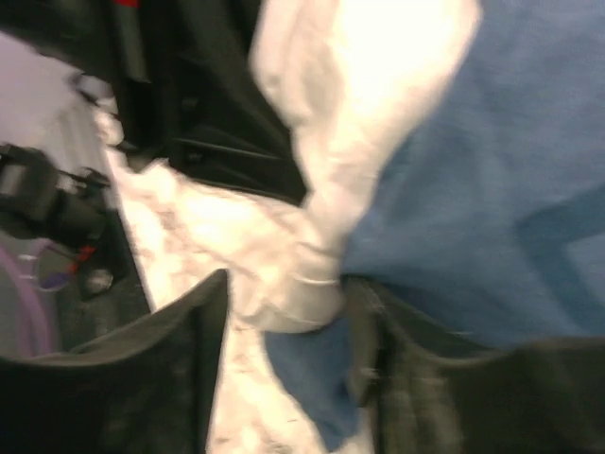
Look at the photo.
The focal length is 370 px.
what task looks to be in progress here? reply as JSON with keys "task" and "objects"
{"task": "handling or folding cloth, exact goal unclear", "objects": ["blue fabric", "cream fabric"]}
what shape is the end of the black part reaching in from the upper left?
It's a blunt, slightly tapered wedge with an angled end.
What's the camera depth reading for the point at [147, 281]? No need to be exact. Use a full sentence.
The camera's distance to the point at [147, 281] comes out to 0.43 meters.
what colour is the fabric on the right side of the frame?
It's blue.
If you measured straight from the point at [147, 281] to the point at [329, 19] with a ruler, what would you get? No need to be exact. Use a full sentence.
The point at [147, 281] and the point at [329, 19] are 0.38 meters apart.
